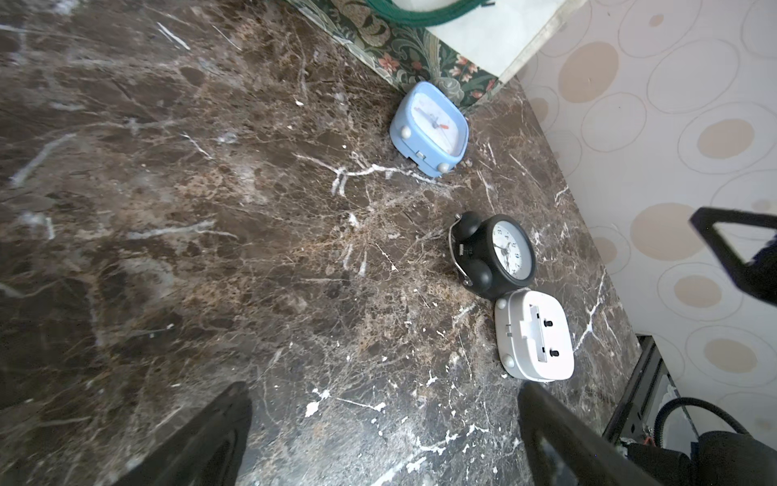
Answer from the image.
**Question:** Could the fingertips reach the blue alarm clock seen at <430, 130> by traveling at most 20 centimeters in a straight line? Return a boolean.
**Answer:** false

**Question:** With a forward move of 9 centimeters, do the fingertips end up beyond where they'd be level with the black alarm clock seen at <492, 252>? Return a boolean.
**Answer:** false

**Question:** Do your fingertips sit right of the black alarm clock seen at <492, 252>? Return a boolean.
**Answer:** false

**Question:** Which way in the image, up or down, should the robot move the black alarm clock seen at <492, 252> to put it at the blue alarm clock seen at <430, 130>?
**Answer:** up

